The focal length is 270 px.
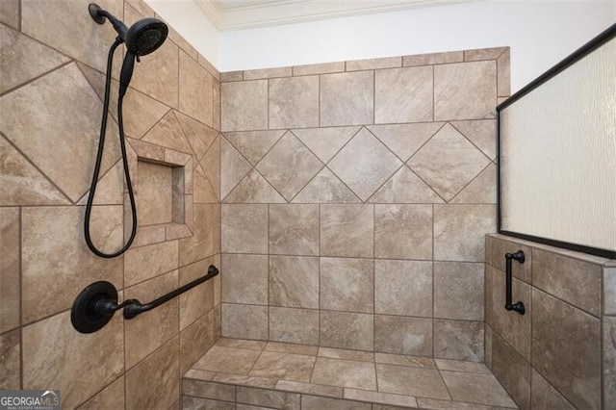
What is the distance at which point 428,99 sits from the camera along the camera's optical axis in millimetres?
1489

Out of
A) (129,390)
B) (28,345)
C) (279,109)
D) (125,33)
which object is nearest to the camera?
(28,345)

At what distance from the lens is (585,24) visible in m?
1.39

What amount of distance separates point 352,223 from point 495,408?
1024 mm

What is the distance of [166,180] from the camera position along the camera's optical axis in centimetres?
133

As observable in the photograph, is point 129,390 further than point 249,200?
No

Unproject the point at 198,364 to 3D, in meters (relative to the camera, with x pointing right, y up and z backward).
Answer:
(-0.59, -0.86, -1.44)

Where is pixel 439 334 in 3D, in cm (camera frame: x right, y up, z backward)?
(73, -72, -149)

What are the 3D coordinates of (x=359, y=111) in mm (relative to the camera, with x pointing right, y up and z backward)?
(300, 547, -1556)

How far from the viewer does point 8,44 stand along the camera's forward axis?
0.69m

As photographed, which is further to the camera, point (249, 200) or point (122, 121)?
point (249, 200)

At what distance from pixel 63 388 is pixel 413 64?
2.03 metres

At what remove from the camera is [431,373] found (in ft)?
4.47

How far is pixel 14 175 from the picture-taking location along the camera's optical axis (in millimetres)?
704

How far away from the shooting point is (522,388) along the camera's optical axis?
1.13m

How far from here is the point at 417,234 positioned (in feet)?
4.92

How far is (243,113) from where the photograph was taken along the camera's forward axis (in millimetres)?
1688

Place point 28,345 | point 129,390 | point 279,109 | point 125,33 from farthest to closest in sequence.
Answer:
point 279,109, point 129,390, point 125,33, point 28,345

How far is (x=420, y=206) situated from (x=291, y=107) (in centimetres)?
96

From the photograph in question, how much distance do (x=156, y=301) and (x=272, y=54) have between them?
4.93 ft

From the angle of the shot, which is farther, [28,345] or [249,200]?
[249,200]

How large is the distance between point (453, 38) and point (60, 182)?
1904 mm

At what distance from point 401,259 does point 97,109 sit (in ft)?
5.03
